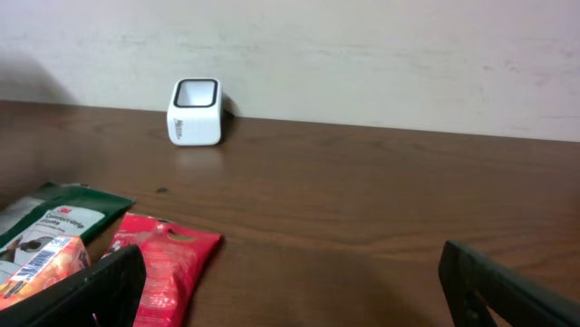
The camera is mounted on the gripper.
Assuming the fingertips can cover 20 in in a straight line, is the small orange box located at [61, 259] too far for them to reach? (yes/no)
no
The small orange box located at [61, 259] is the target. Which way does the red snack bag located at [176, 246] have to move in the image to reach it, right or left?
left
